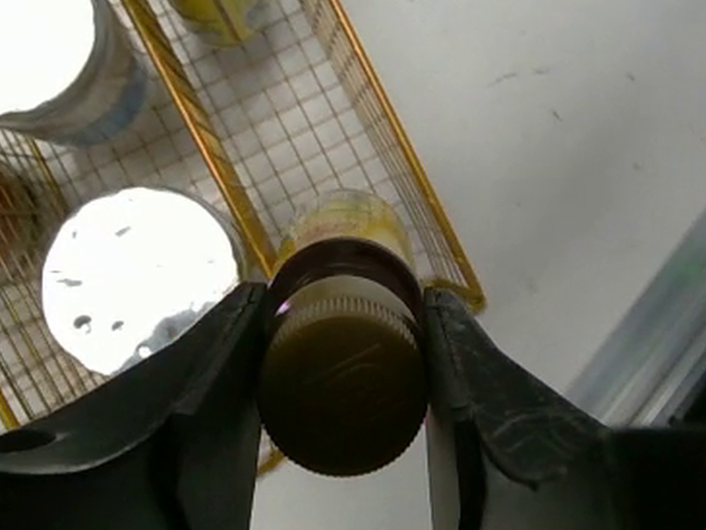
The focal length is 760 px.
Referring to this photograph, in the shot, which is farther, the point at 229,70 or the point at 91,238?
the point at 229,70

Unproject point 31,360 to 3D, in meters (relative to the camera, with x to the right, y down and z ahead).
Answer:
(-0.165, 0.049, 0.398)

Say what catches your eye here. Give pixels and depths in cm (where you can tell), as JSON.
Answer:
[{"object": "gold wire basket", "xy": [331, 16]}, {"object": "amber-yellow bottle", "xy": [343, 374], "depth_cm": 12.1}]

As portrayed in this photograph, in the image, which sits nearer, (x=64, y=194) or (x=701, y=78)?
(x=64, y=194)

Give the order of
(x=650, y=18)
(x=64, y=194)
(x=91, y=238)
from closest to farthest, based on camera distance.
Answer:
(x=91, y=238) < (x=64, y=194) < (x=650, y=18)

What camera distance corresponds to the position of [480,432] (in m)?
0.08

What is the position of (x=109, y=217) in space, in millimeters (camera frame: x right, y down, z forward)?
(-71, -14, 222)

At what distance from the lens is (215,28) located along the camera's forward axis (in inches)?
12.69

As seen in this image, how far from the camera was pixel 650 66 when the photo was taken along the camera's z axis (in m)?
0.43

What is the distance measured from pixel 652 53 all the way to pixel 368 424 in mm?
381

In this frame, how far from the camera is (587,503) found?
0.141 feet

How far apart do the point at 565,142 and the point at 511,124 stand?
0.110 feet

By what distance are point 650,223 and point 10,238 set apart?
1.104ft

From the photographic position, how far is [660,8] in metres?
0.43

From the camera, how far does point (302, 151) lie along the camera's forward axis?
0.40 m

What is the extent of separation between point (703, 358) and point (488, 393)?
398 mm

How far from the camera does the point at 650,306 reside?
0.44 meters

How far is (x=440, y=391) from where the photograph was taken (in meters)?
0.12
